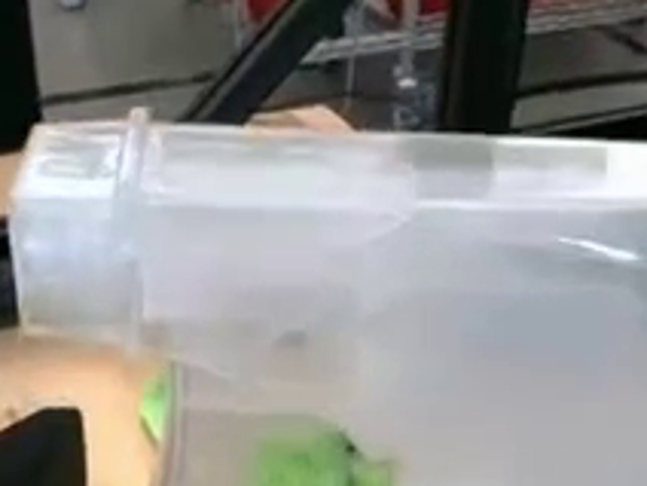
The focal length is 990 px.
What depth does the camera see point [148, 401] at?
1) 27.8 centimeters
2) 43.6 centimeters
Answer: 2
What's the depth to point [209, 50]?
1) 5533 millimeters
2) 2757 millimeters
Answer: 2
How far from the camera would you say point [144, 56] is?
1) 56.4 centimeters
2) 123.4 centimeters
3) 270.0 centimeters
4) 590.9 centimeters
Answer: 3
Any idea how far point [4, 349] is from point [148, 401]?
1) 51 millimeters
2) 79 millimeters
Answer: 2
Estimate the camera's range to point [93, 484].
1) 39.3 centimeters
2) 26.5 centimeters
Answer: 1
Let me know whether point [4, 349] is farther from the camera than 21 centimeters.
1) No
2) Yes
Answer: 2
